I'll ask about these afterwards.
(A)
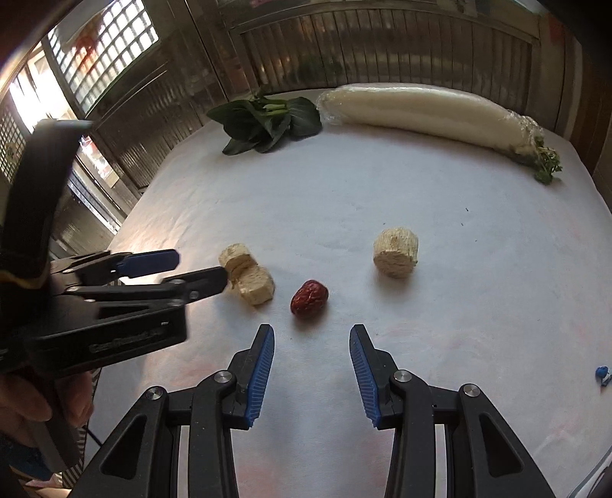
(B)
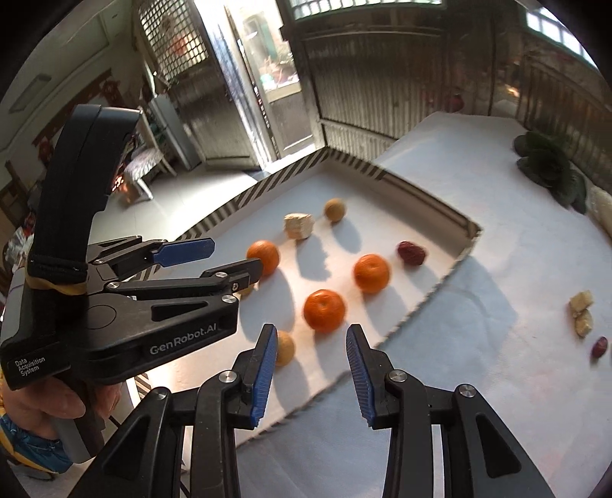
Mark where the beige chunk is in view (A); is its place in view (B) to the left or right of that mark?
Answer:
Left.
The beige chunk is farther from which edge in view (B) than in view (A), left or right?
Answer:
Right.
